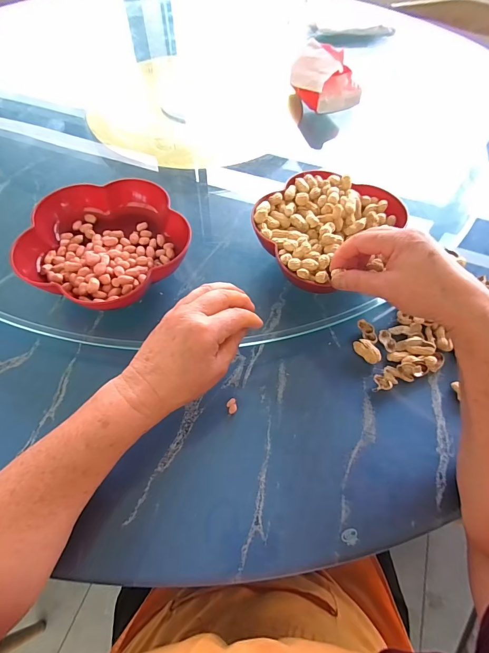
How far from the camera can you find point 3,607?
23.8 centimetres

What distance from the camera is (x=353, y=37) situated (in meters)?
0.766

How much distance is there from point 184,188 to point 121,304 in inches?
8.77

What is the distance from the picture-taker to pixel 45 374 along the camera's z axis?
384 millimetres

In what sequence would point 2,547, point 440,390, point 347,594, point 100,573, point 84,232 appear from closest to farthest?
point 2,547, point 100,573, point 440,390, point 84,232, point 347,594

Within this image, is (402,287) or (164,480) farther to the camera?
(164,480)

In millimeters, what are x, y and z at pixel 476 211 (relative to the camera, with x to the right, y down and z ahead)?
(1037, -514, 1549)

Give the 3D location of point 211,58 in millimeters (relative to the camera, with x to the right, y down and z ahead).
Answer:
(-177, -1418, 1835)

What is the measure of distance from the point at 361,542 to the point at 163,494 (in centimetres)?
17.9

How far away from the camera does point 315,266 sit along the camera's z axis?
13.93 inches

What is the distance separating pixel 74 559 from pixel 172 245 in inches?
12.40

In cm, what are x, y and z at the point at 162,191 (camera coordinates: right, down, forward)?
(-9.8, -16.0, 41.2)

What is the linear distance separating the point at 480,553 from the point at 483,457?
0.086 m

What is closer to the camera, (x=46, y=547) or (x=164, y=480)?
(x=46, y=547)

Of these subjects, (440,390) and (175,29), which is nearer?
(440,390)

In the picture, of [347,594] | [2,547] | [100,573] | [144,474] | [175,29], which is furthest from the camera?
[175,29]

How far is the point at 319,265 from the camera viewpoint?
1.171 feet

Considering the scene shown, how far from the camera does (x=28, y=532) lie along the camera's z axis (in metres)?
0.243

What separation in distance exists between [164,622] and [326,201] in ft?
1.687

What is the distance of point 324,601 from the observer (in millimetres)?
410

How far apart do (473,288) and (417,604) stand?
1.009 metres

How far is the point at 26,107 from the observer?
38.53 inches

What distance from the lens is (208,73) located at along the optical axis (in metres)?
1.875
